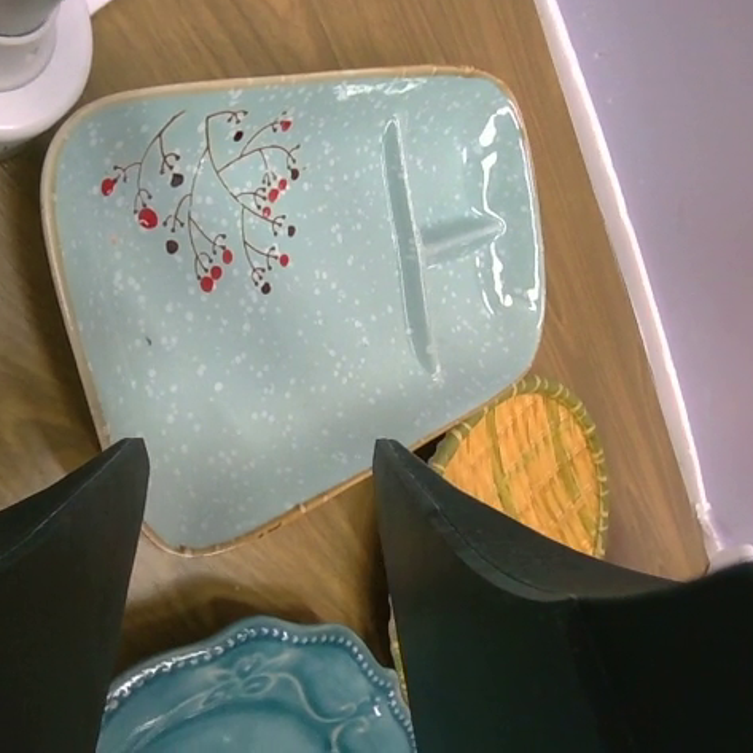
1. If every pixel's y were replaced by height minus y, which side would the tan plate at <529, 457> land on, left or right?
right
2. If you covered the half of the photo that doesn't show the part of the tan plate at <529, 457>, which half would stay visible, right or left?
right
